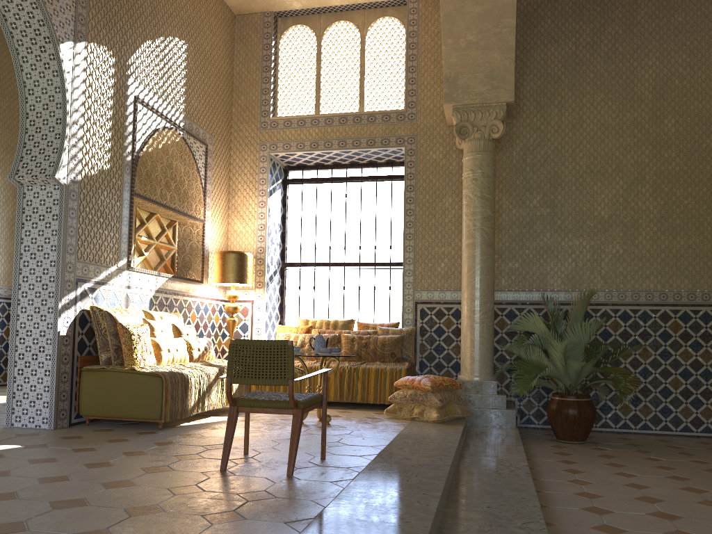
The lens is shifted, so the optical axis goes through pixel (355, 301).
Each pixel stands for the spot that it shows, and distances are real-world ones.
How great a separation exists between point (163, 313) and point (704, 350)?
921 centimetres

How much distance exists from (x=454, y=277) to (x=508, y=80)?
3612mm

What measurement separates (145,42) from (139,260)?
3.44 m

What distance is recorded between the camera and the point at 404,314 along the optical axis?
467 inches

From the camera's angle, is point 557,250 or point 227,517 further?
point 557,250

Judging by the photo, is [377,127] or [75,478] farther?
[377,127]

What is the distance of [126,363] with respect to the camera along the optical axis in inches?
317

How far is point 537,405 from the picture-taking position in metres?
11.2

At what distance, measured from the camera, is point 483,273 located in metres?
10.7

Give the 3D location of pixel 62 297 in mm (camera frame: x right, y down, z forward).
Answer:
(-3751, -53, 7862)

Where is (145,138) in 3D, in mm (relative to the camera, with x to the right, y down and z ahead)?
(-3322, -2580, 9723)

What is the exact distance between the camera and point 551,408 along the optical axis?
9831 mm

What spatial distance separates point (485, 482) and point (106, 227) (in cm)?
619

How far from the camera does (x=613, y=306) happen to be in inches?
435

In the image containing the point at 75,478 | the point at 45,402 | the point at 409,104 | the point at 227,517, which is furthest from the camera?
the point at 409,104

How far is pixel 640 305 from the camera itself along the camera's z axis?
36.0ft

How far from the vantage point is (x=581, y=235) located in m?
11.2

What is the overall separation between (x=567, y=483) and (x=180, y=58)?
361 inches

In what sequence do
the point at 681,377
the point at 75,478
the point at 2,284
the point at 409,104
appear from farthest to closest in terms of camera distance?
1. the point at 2,284
2. the point at 409,104
3. the point at 681,377
4. the point at 75,478

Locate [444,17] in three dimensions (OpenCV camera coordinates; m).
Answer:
(1.47, -4.72, 10.21)

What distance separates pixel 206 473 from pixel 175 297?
18.7ft

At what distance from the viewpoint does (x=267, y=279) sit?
1262cm
